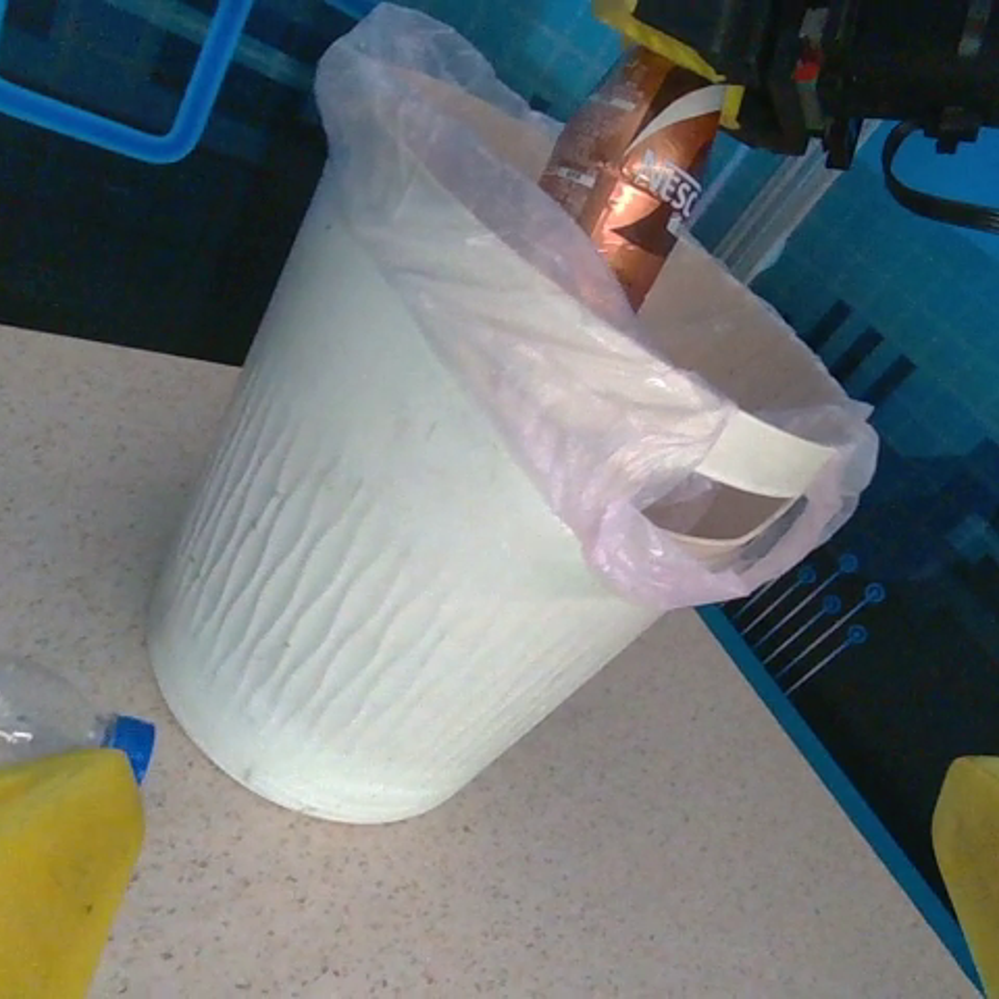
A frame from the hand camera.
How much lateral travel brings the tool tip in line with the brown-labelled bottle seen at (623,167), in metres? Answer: right: 0.029
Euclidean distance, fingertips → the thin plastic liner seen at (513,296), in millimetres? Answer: 178
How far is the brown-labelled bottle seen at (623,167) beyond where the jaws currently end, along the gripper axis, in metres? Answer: 0.243
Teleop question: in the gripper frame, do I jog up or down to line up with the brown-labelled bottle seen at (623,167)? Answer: up
